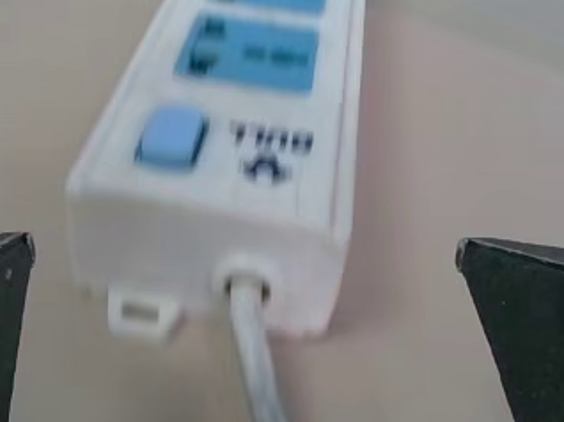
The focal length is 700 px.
<question>Between the blue switch and the power strip, which one is actually smaller?</question>
<answer>The blue switch.</answer>
<question>Would the blue switch need to be nudged right or left to be horizontally centred in the image?</question>
<answer>Right.</answer>
